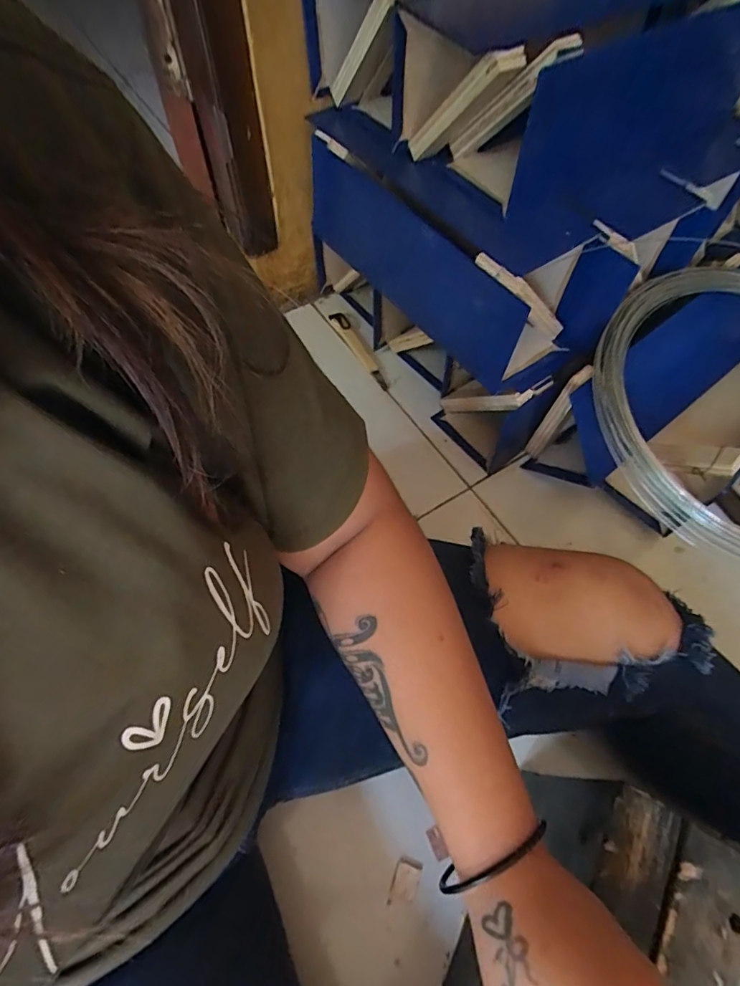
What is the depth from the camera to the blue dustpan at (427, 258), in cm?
54.3
